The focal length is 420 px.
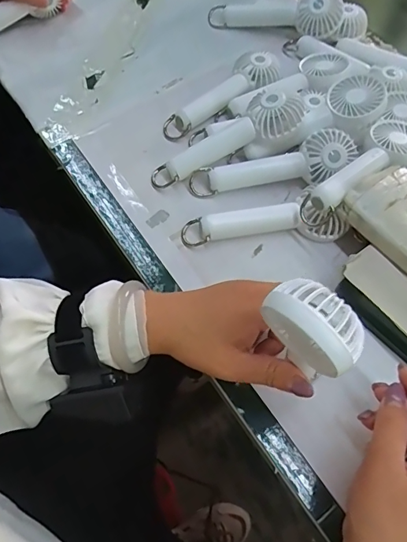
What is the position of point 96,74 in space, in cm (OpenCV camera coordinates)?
(-13.0, -24.0, 51.3)

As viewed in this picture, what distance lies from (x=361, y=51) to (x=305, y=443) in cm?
46.1

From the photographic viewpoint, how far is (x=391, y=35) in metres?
0.887

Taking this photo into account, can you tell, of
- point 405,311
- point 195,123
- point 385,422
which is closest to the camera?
point 385,422

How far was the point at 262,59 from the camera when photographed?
48.7cm

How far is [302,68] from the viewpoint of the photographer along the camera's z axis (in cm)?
48.8

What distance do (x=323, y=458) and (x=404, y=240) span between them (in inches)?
7.40

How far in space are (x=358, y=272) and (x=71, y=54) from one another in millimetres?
430

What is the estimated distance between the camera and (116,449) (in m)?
0.485

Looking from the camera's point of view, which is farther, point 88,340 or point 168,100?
point 168,100

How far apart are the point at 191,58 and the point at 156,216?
24.5 cm

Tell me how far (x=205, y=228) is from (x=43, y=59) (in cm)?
32.0

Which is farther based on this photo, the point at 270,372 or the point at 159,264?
the point at 159,264

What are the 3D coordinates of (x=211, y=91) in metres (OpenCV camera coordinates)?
(0.009, -0.205, 0.479)

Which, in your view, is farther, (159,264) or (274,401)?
(159,264)

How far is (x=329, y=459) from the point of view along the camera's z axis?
0.322 meters

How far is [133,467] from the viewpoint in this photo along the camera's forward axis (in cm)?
49.0

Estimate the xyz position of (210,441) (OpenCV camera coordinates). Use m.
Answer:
(0.017, 0.401, 0.987)

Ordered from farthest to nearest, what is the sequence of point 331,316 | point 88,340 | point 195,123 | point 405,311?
point 195,123, point 405,311, point 88,340, point 331,316

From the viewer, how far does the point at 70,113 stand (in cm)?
48.0

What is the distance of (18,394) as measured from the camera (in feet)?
1.014

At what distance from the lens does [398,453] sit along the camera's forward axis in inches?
10.41

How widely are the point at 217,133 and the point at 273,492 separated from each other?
0.837m
